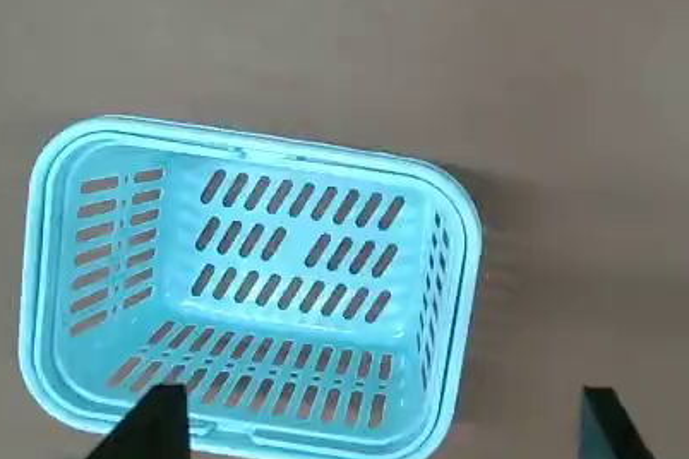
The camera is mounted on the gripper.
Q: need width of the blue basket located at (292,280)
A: About 32 centimetres.
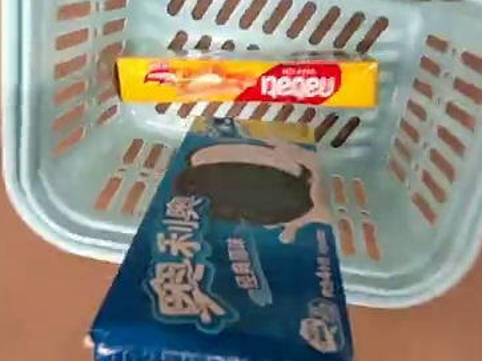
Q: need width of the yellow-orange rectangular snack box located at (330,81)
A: About 3 centimetres.
